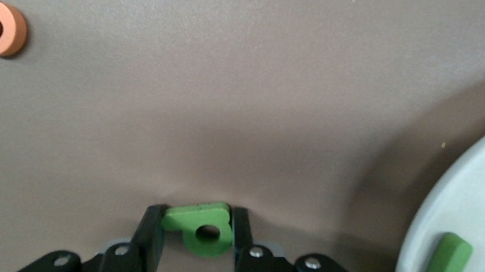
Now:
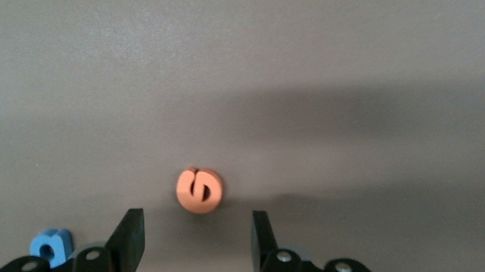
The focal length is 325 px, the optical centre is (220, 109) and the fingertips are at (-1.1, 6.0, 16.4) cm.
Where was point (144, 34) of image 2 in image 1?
out of view
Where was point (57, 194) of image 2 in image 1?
out of view
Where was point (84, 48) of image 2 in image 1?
out of view
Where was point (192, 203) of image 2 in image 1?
out of view
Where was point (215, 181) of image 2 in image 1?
[11, 19]
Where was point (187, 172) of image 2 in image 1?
out of view
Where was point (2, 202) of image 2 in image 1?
out of view
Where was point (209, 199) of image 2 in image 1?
out of view
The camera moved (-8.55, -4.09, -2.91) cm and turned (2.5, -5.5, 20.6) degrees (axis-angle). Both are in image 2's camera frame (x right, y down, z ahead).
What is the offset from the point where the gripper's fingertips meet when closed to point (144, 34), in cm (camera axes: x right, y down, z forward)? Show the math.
In image 1: out of view, so can't triangulate
Estimated depth: about 18.6 cm
Right of the camera = (x - centre x) * depth / focal length = (144 - 220) * 18.6 / 325 = -4.3 cm
Down from the camera = (y - centre y) * depth / focal length = (34 - 109) * 18.6 / 325 = -4.3 cm
Offset = (right, down, depth) - fingertips = (-4.3, -4.3, 18.6) - (-1.1, 6.0, 16.4) = (-3.2, -10.3, 2.2) cm
Between the fingers? no
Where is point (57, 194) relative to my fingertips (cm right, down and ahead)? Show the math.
In image 1: out of view, so can't triangulate
Estimated depth: about 20.4 cm
Right of the camera = (x - centre x) * depth / focal length = (57 - 220) * 20.4 / 325 = -10.2 cm
Down from the camera = (y - centre y) * depth / focal length = (194 - 109) * 20.4 / 325 = 5.3 cm
Offset = (right, down, depth) - fingertips = (-10.2, 5.3, 20.4) - (-1.1, 6.0, 16.4) = (-9.1, -0.7, 4.0) cm
Between the fingers? no
